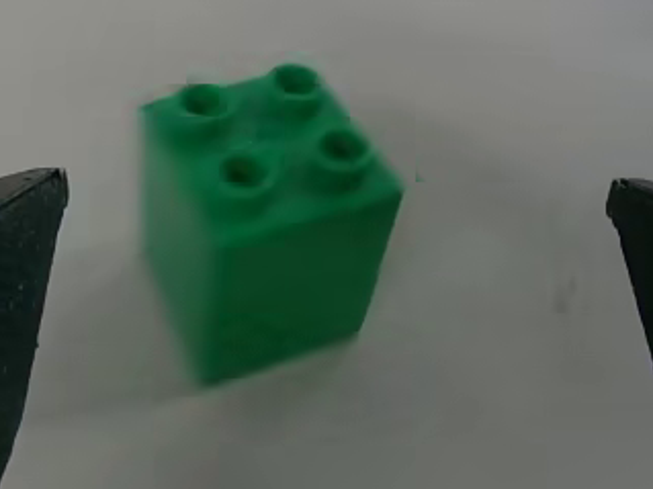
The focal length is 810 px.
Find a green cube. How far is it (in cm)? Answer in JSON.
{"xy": [273, 199], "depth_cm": 11.4}
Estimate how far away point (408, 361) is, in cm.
13.0
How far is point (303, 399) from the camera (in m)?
0.13
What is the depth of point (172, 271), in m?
0.13
